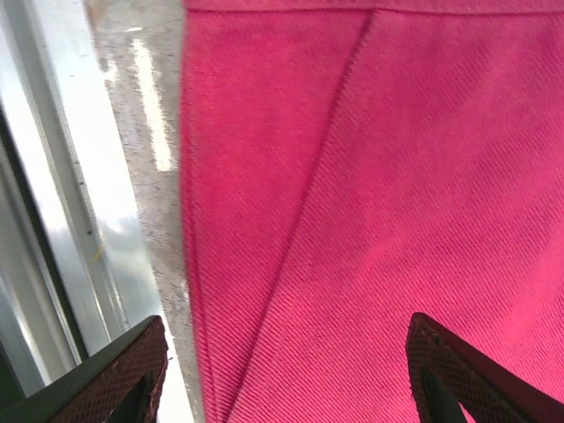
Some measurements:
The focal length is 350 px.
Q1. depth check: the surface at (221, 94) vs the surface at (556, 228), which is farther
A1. the surface at (556, 228)

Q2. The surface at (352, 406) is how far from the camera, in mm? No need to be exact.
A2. 146 mm

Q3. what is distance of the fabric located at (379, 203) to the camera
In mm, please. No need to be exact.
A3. 118 mm

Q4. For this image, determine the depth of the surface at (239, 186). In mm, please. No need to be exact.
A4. 109 mm

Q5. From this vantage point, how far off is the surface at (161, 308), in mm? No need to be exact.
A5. 123 mm

